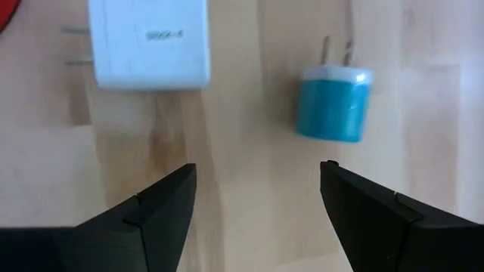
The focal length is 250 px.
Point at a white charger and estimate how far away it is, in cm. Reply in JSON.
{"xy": [150, 32], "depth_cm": 9.7}
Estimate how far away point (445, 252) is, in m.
0.05
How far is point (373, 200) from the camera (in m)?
0.07
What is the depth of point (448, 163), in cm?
17.1
